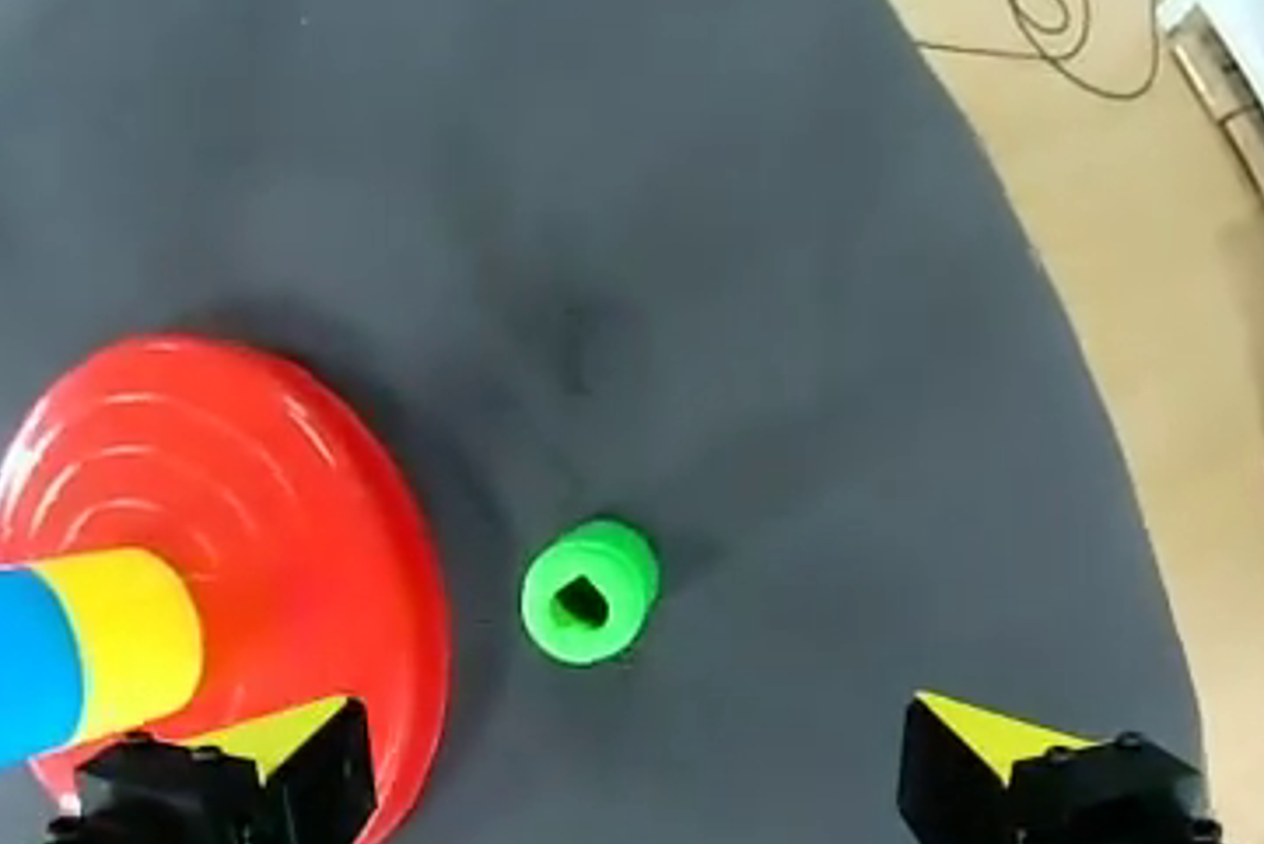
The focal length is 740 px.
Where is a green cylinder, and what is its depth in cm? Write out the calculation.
Pixel: (593, 590)
Opposite edges: (547, 548), (639, 639)
Span in the image = √((639 − 547)² + (639 − 548)²) = 129 px
Actual span ≈ 2.5 cm
Depth = focal length × actual span / span in the image = 740 × 2.5 / 129 = 14.3 cm
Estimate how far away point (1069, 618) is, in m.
0.182
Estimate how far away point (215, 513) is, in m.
0.168
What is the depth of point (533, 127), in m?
0.196
